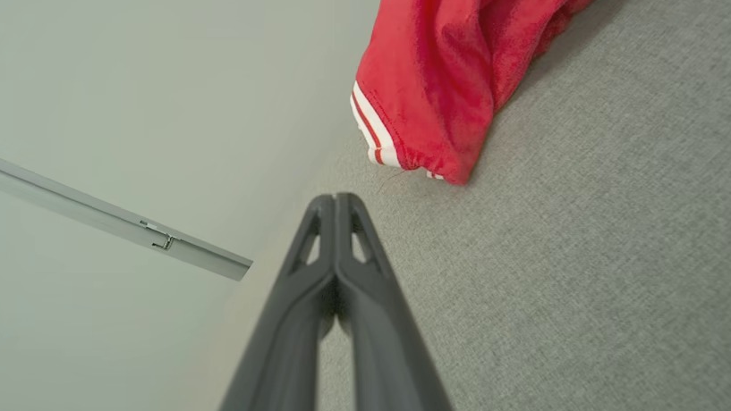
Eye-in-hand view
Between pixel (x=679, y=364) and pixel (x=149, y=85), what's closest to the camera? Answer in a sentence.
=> Pixel (x=679, y=364) is closer to the camera.
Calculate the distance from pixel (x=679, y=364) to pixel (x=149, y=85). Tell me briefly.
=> Estimated: 18.8 inches.
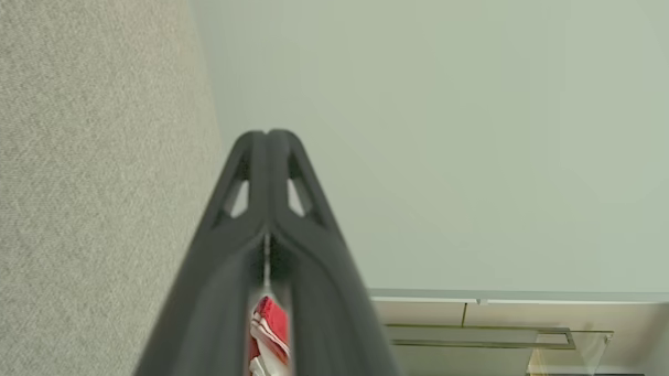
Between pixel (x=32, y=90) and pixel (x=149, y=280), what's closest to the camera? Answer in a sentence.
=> Pixel (x=32, y=90) is closer to the camera.
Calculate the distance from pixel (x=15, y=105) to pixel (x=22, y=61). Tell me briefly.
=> Estimated: 0.8 inches.
